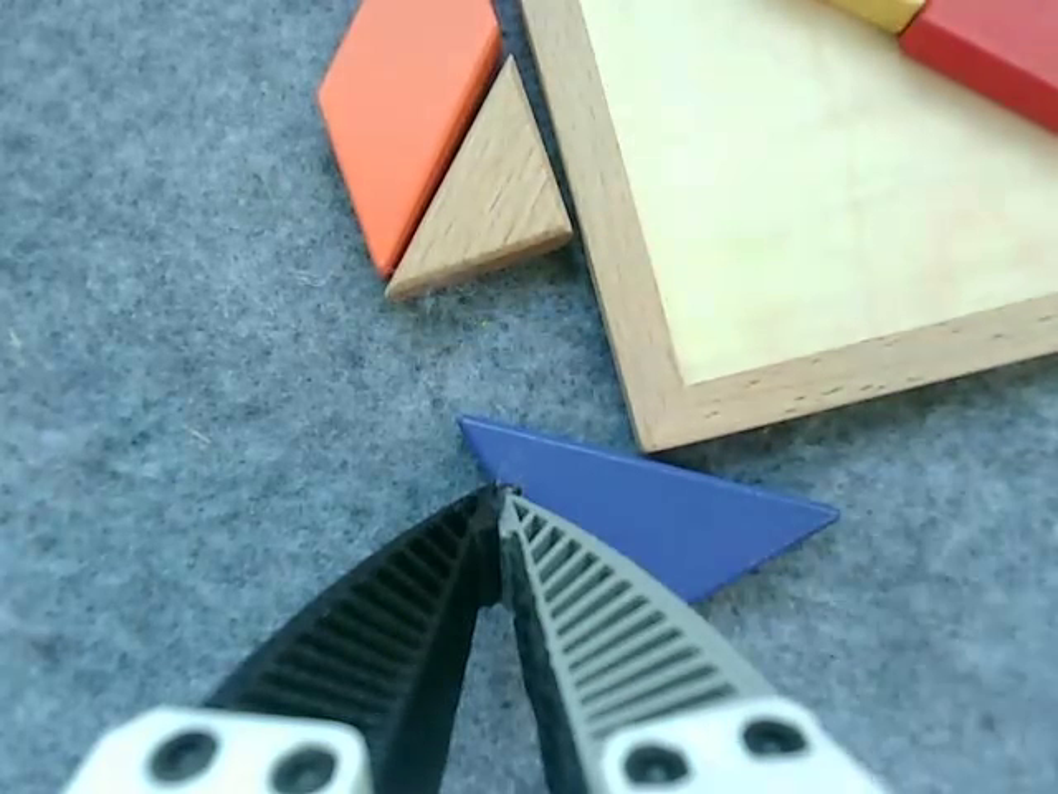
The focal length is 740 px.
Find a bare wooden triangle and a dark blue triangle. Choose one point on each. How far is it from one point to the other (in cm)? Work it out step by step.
Bare wooden triangle: pixel (486, 207), depth ~ 12.7 cm
Dark blue triangle: pixel (662, 513), depth ~ 12.1 cm
Offset across the image ~ 5.9 cm
Depth offset = 12.7 - 12.1 = 0.6 cm
Total distance = sqrt(offset across the image**2 + depth offset**2) = sqrt(5.9**2 + 0.6**2) = 5.9 cm
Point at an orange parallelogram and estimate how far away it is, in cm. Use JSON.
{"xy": [410, 106], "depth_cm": 12.9}
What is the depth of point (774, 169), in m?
0.132
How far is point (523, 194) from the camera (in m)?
0.127
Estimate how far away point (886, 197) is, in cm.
13.0
